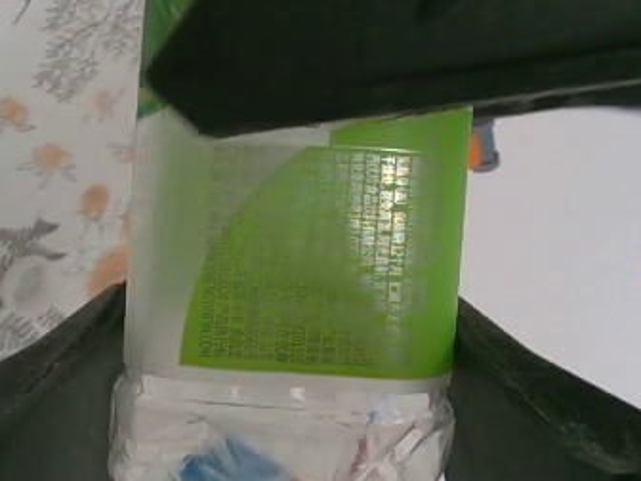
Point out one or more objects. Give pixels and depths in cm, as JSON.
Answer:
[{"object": "bottle", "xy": [300, 210], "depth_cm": 10.7}]

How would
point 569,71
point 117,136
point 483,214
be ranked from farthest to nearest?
point 483,214 → point 117,136 → point 569,71

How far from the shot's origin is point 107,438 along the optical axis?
11.6cm

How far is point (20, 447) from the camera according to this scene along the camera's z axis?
0.260ft

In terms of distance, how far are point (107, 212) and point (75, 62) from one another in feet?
0.306

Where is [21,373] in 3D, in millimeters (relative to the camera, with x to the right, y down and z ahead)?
(-39, 17, 97)

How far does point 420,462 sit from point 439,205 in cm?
3.8

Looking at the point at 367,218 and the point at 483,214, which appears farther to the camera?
the point at 483,214

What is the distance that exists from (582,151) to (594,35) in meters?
0.674

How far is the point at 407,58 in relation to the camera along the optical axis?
88 millimetres

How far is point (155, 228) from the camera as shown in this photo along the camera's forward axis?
4.25 inches

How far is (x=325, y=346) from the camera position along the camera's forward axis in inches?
4.24

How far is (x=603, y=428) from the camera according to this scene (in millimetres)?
81

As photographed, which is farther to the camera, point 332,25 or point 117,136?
point 117,136

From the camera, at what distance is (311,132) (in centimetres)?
10.7

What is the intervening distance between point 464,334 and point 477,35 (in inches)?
1.98

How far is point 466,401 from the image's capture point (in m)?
0.112

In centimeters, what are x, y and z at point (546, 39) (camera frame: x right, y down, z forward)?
(2.5, -2.2, 8.4)
